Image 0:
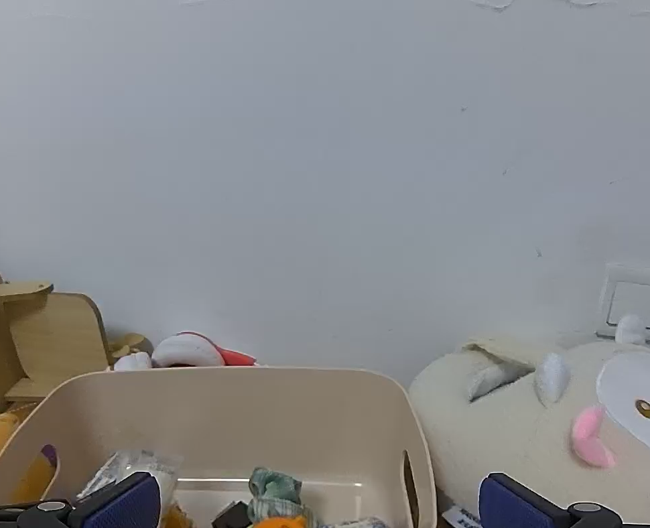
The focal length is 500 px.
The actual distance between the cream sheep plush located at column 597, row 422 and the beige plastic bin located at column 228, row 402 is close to 29 cm.
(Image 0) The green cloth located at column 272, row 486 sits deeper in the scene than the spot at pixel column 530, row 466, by 5 cm.
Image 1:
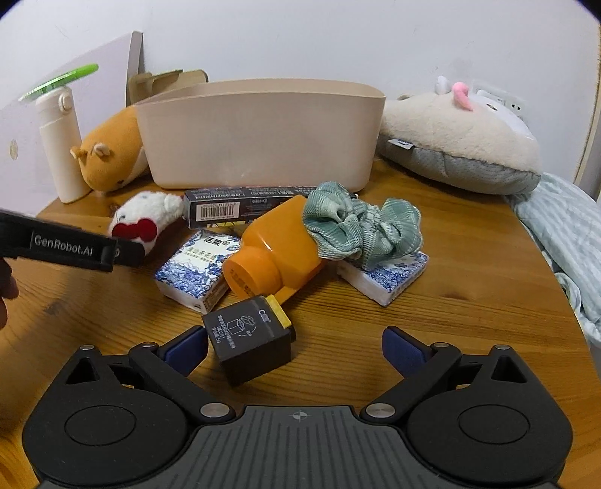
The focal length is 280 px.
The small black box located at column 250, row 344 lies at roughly 13 cm from the camera.
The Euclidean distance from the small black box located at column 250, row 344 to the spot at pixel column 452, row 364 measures 9 cm.
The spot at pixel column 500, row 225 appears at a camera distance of 29 cm.
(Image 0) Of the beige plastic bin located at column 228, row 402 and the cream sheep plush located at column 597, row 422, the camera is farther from the beige plastic bin.
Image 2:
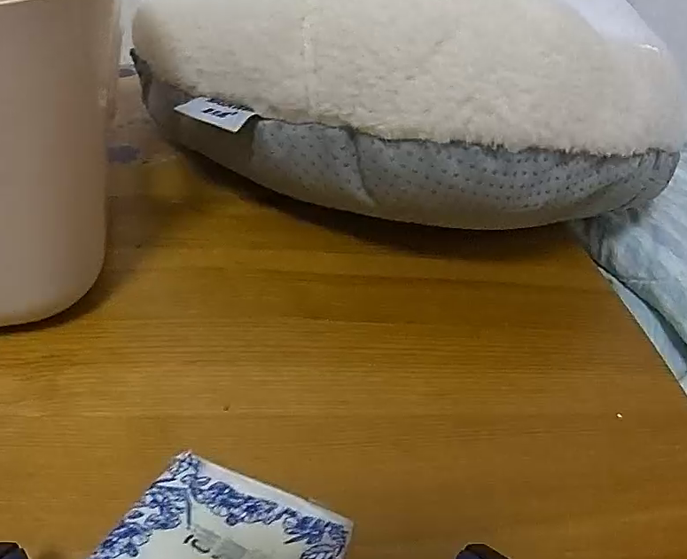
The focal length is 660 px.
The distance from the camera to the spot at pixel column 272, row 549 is 14 cm.
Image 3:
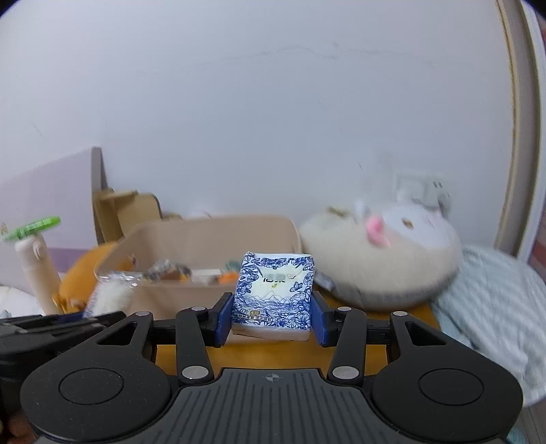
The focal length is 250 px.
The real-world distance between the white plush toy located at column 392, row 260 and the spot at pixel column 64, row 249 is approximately 90 cm.
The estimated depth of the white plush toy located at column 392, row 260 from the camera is 31 cm.
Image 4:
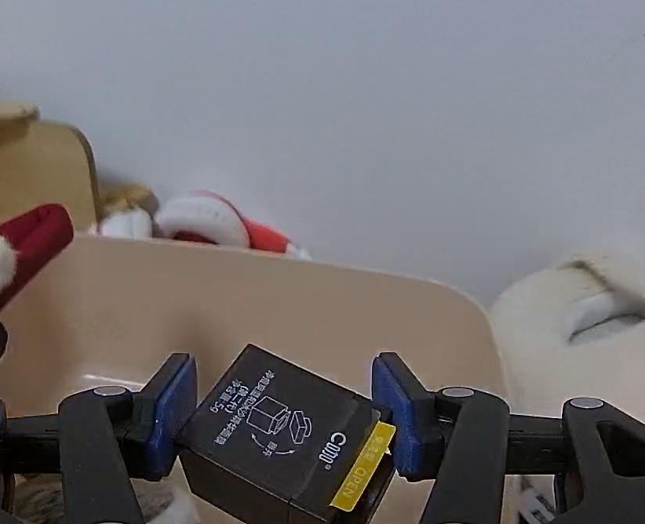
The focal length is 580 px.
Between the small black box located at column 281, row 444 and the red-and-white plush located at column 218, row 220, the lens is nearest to the small black box.
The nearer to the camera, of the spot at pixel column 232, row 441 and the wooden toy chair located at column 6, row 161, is the spot at pixel column 232, row 441.
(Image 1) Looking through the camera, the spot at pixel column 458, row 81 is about 43 cm away.
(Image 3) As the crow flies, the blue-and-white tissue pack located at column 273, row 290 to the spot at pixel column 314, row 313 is 3 cm.
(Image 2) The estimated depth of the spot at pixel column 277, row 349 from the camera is 23 cm.
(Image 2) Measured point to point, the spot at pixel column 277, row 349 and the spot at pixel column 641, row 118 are 18 cm apart.
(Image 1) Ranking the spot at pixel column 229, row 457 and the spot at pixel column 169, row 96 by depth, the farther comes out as the spot at pixel column 169, row 96.
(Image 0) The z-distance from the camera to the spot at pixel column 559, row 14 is 43 cm.
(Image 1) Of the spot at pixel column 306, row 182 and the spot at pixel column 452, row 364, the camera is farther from the spot at pixel column 306, row 182.
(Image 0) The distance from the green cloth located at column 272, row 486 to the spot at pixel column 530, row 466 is 19 cm.
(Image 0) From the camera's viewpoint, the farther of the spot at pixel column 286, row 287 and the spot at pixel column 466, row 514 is the spot at pixel column 286, row 287.
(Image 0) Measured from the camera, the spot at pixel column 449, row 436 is 35 cm away.
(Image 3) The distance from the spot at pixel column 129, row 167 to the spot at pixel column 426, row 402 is 74 cm.
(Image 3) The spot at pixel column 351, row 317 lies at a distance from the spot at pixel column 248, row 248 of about 39 cm.
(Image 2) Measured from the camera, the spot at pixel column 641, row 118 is 26 cm away.
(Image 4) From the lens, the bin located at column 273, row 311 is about 36 cm away.
